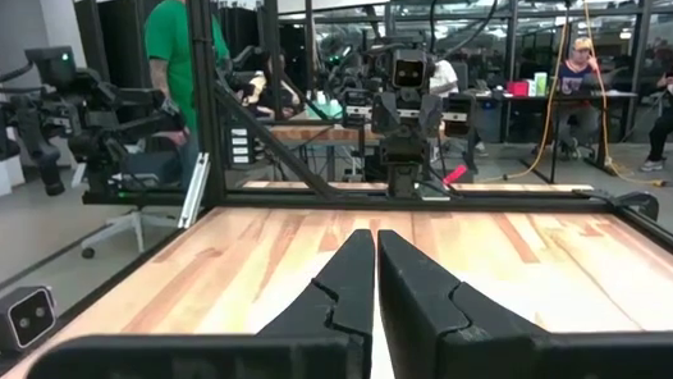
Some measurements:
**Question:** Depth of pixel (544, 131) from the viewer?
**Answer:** Looks like 401.2 centimetres.

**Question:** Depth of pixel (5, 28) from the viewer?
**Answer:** Looks like 372.9 centimetres.

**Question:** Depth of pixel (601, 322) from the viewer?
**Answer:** Looks like 43.2 centimetres.

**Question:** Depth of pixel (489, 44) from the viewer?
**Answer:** Looks like 418.3 centimetres.

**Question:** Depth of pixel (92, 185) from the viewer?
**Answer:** Looks like 87.1 centimetres.

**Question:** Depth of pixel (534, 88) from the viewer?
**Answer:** Looks like 394.2 centimetres.

